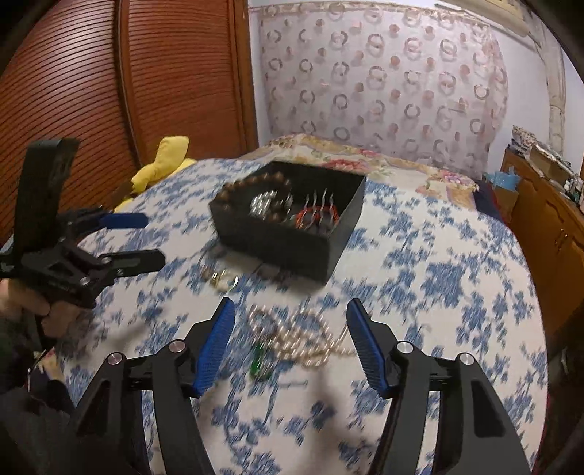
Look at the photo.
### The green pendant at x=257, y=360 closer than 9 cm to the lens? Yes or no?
no

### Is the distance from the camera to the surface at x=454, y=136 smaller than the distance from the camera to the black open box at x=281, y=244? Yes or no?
no

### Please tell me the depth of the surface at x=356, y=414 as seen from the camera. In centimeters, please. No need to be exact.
11 cm

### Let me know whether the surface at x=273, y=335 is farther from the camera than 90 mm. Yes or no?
yes

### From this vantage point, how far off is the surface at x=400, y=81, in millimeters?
1343 mm

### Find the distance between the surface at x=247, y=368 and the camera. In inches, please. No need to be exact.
6 in

